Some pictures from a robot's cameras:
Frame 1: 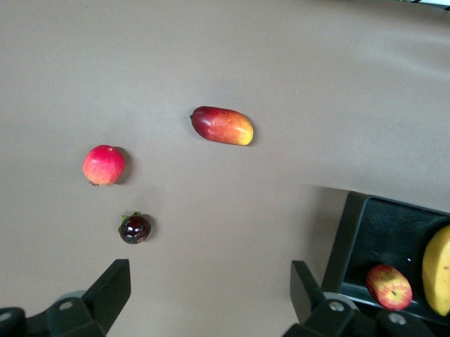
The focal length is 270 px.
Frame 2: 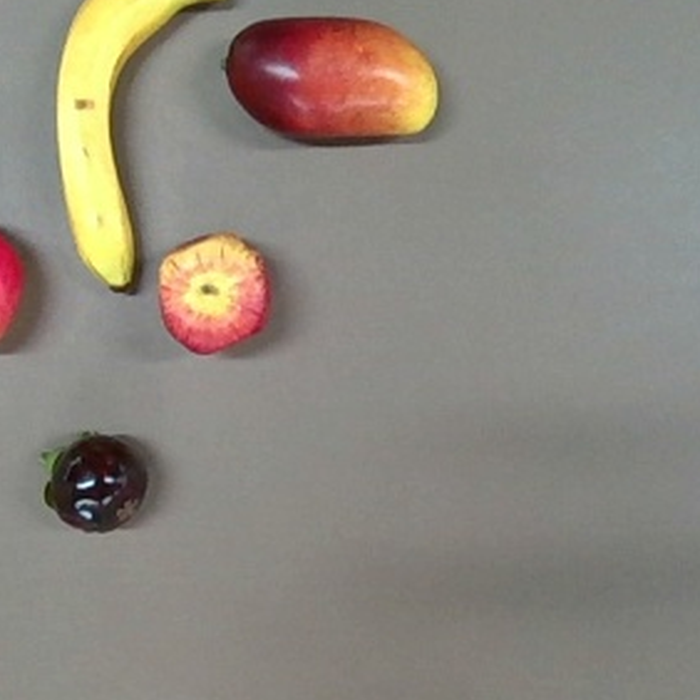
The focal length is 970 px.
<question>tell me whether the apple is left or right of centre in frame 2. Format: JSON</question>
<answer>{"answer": "left"}</answer>
